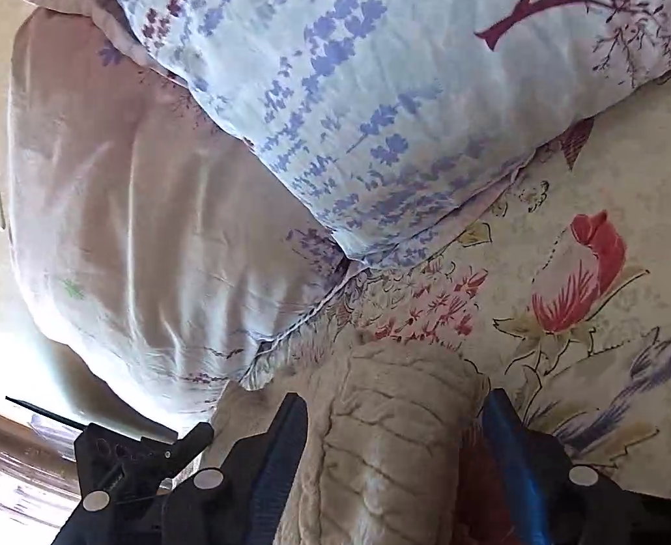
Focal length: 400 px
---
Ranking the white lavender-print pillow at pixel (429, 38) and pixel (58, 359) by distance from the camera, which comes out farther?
pixel (58, 359)
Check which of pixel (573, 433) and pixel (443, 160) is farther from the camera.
That would be pixel (443, 160).
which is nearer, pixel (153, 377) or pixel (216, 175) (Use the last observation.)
The closer one is pixel (216, 175).
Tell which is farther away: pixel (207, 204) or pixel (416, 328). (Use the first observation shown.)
It's pixel (207, 204).
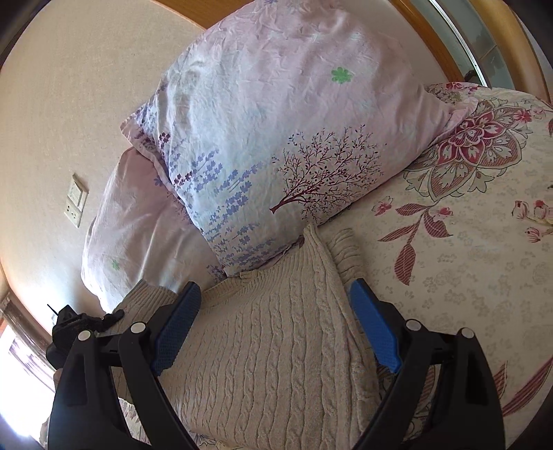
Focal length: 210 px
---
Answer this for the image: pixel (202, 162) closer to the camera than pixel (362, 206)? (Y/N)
N
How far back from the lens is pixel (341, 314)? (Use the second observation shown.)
About 13.6 cm from the camera.
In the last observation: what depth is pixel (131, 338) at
It's about 6.0 cm away.
